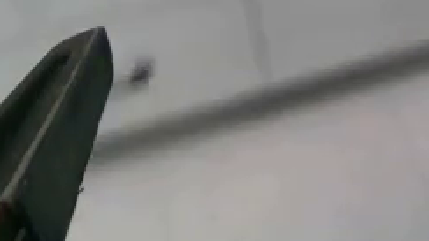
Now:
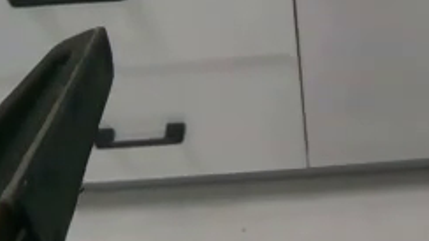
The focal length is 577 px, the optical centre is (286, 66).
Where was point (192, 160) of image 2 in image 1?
[159, 99]
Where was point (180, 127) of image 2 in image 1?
[145, 69]
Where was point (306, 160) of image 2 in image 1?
[262, 76]
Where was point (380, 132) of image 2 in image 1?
[326, 37]
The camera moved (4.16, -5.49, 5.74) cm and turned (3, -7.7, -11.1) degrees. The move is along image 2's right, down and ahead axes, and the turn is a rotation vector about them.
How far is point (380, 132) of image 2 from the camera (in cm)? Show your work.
In image 1: (326, 37)
Lens distortion: small
Without the rotation = (326, 37) rotated by (-3, 7.7, 11.1) degrees = (407, 83)
Disparity in y = 83 - 132 = -49 px
Pixels from centre = 83 - 66 = 17 px
Depth = (focal length * move down - pixels from centre * move ahead) / disparity = (577 * (-5.49) - 17 * 5.74) / (-49) = (-3167.73 - 97.58) / (-49) = -3265.31 / (-49) = 66.6 cm
